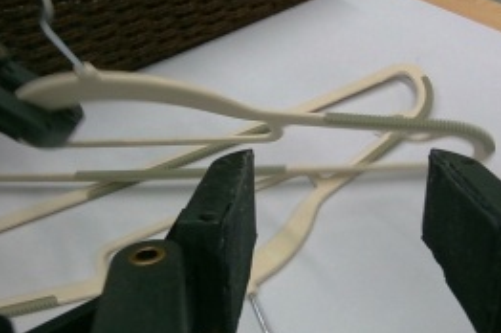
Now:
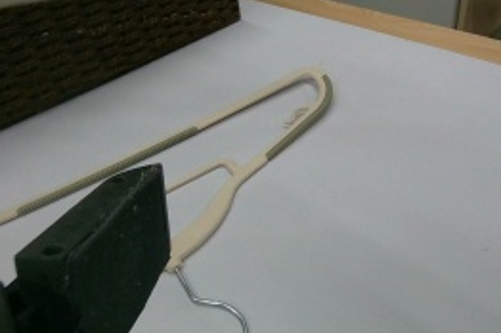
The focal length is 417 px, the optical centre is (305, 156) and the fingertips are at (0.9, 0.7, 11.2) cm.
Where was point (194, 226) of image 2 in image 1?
[271, 246]
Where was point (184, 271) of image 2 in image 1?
[259, 299]
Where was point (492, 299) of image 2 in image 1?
out of view
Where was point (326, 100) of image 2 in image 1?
[425, 108]
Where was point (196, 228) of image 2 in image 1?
[273, 249]
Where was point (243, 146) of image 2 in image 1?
[330, 152]
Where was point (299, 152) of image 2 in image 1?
[389, 168]
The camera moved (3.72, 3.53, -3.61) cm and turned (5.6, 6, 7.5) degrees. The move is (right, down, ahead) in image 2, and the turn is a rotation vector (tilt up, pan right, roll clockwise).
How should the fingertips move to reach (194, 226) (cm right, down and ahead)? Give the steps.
In image 1: (271, 246)
Lens distortion: small
Without the rotation = (271, 246) rotated by (-5.6, -6, -7.5) degrees = (240, 298)
Shift in y = 298 - 226 = 72 px
Pixels from centre = 298 - 156 = 142 px
Depth = (focal length × move down - pixels from centre × move ahead) / shift = (417 × 3.53 - 142 × (-3.61)) / 72 = (1472.01 - (-512.62)) / 72 = 1984.63 / 72 = 27.6 cm
Right of the camera = (x - centre x) × depth / focal length = (194 - 305) × 27.6 / 417 = -7.3 cm
Down from the camera = (y - centre y) × depth / focal length = (226 - 156) × 27.6 / 417 = 4.6 cm
From the fingertips = (right, down, depth) - fingertips = (-7.3, 4.6, 27.6) - (0.9, 0.7, 11.2) = (-8.2, 3.9, 16.4) cm
Between the fingers? no
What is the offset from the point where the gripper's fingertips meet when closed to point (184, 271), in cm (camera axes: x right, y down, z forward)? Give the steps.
In image 1: (259, 299)
Lens distortion: small
Without the rotation = (259, 299) rotated by (-5.6, -6, -7.5) degrees = (234, 357)
Shift in y = 357 - 271 = 86 px
Pixels from centre = 357 - 156 = 201 px
Depth = (focal length × move down - pixels from centre × move ahead) / shift = (417 × 3.53 - 201 × (-3.61)) / 86 = (1472.01 - (-725.61)) / 86 = 2197.62 / 86 = 25.6 cm
Right of the camera = (x - centre x) × depth / focal length = (184 - 305) × 25.6 / 417 = -7.4 cm
Down from the camera = (y - centre y) × depth / focal length = (271 - 156) × 25.6 / 417 = 7.1 cm
From the fingertips = (right, down, depth) - fingertips = (-7.4, 7.1, 25.6) - (0.9, 0.7, 11.2) = (-8.3, 6.4, 14.4) cm
Between the fingers? no
